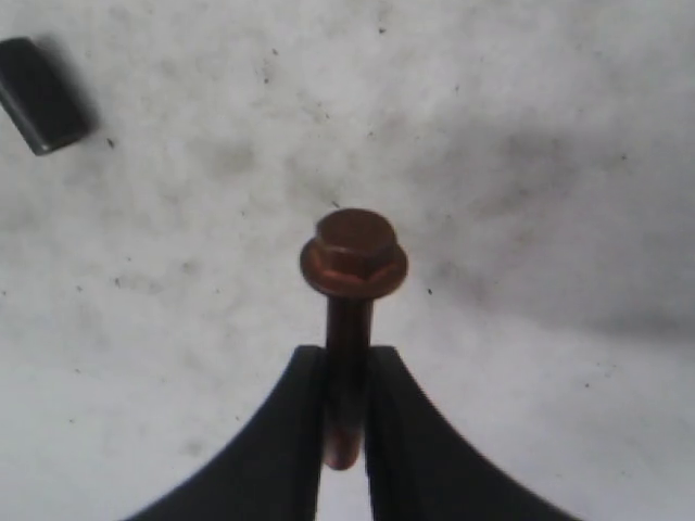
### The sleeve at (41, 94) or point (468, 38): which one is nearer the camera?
Point (468, 38)

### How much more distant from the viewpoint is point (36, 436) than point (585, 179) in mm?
~128 millimetres

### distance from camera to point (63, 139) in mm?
~169 millimetres

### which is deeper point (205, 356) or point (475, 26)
Point (205, 356)

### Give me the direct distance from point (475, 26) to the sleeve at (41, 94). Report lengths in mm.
~130 millimetres

